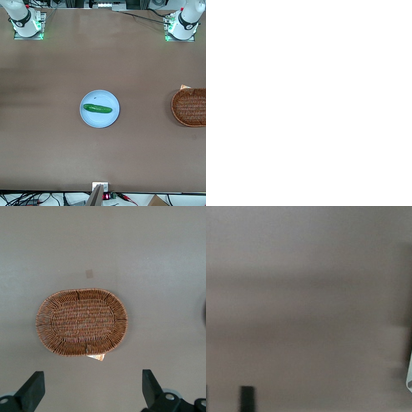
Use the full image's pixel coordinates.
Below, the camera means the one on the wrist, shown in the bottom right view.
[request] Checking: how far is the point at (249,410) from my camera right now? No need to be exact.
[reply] Approximately 13 centimeters.
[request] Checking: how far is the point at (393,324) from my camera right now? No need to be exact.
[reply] Approximately 62 centimeters.
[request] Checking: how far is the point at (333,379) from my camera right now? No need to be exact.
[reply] Approximately 63 centimeters.
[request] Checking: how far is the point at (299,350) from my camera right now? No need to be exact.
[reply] Approximately 60 centimeters.
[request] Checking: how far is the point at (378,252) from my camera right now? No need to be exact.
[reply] Approximately 57 centimeters.
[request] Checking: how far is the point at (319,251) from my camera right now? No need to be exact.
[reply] Approximately 55 centimeters.
